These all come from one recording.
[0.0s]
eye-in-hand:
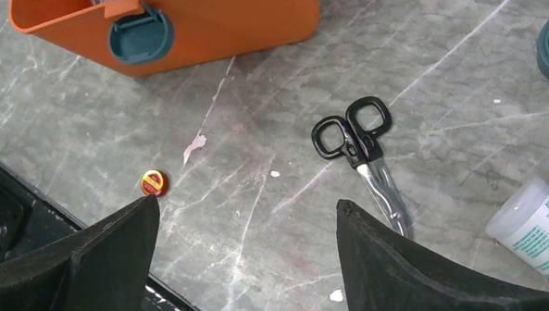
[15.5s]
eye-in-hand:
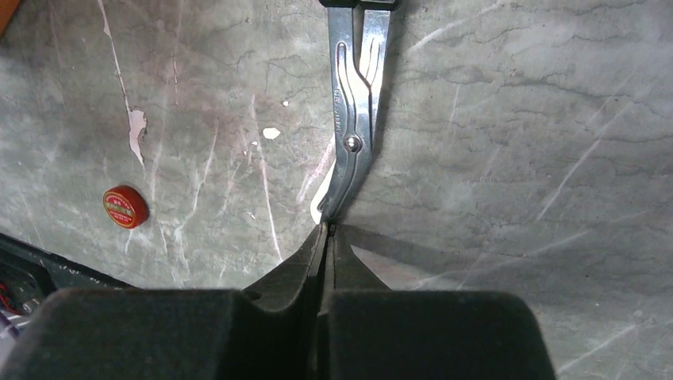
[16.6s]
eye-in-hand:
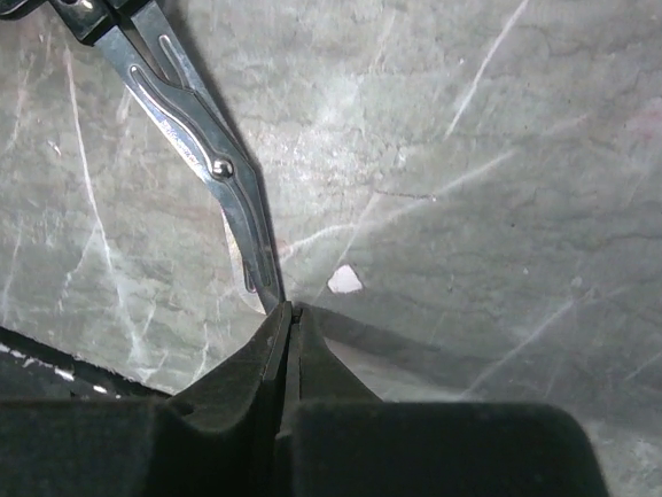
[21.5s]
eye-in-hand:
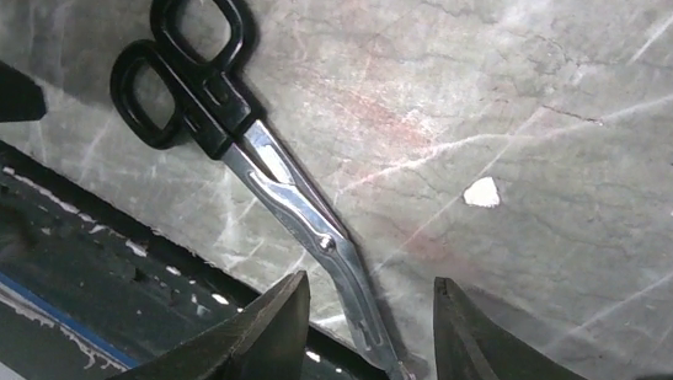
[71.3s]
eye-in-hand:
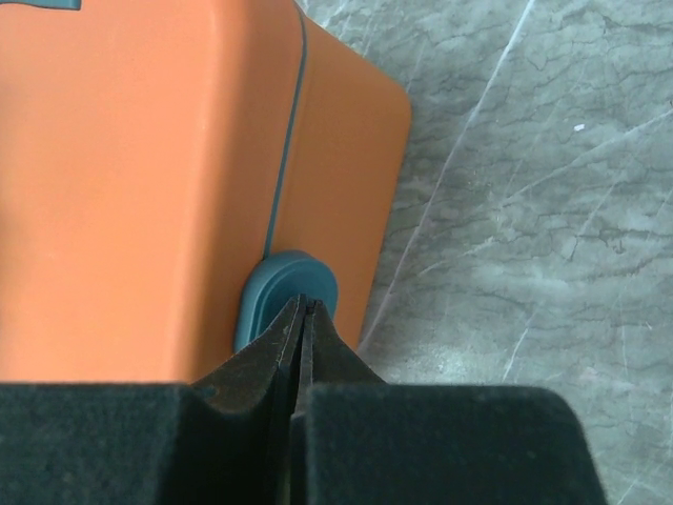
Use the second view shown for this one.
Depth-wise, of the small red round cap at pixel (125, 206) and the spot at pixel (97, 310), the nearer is the spot at pixel (97, 310).
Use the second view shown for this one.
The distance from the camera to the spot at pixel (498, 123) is 109 mm.
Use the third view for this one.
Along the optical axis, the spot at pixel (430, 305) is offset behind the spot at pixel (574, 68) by 33 mm.
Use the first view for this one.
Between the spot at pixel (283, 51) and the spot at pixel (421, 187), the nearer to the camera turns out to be the spot at pixel (421, 187).
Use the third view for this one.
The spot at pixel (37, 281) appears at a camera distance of 188 mm.
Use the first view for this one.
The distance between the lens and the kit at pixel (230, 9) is 275 mm.
